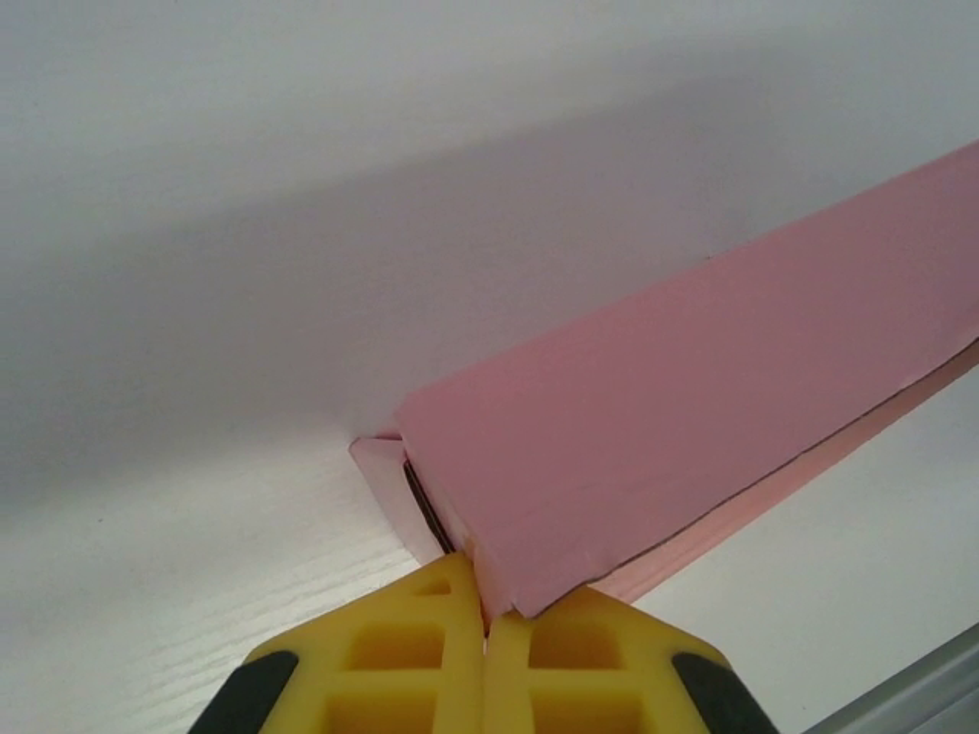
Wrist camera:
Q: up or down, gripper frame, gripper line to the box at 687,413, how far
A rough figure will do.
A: 3 cm up
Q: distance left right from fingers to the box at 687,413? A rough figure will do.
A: 3 cm to the right
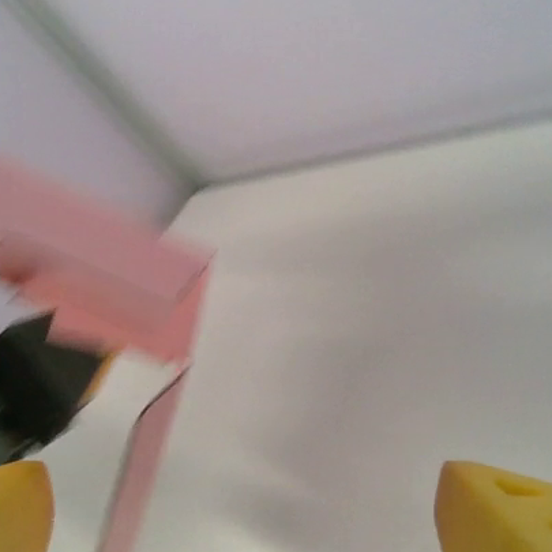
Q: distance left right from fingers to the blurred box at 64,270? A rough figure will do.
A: 7 cm to the left
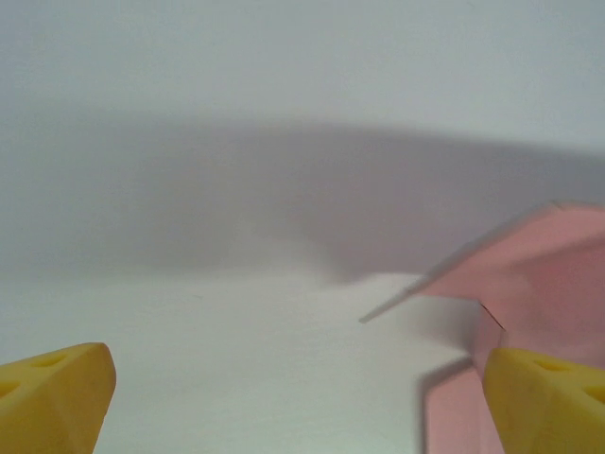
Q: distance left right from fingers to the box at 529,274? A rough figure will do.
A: 16 cm to the right
